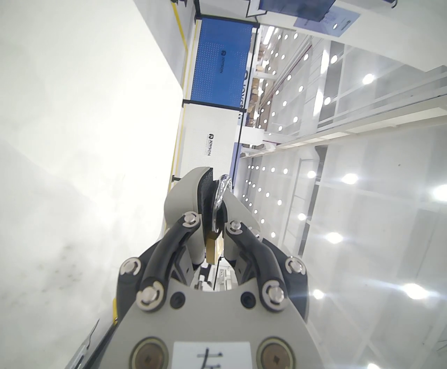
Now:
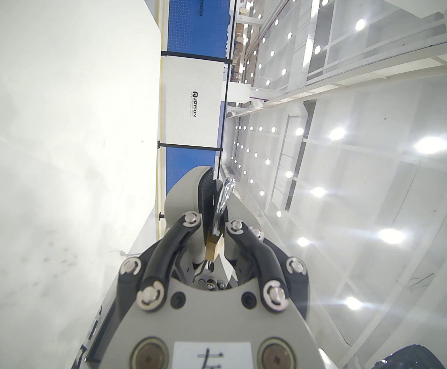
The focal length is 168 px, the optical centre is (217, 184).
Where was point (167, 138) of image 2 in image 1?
[181, 173]
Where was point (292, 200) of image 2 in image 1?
[306, 245]
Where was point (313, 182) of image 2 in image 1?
[328, 226]
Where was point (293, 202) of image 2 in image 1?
[307, 248]
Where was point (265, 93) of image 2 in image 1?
[277, 137]
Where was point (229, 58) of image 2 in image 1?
[244, 107]
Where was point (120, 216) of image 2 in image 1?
[125, 242]
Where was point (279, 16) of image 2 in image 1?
[291, 72]
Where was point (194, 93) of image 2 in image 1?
[210, 135]
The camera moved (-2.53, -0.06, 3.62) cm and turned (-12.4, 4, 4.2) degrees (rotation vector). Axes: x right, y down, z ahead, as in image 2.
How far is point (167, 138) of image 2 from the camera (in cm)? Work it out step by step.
Match in image 1: (181, 173)
Lens distortion: small
With the camera's turn undone = (181, 173) rotated by (12.4, -4, -4.2) degrees = (165, 138)
Shift in x = 165 - 167 = -2 px, too small to triangulate
Depth by eye ~ 297.3 cm
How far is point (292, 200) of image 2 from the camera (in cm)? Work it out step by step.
Match in image 1: (306, 245)
Lens distortion: small
With the camera's turn undone = (306, 245) rotated by (12.4, -4, -4.2) degrees = (290, 199)
Shift in x = 290 - 292 = -2 px, too small to triangulate
Depth by eye ~ 556.5 cm
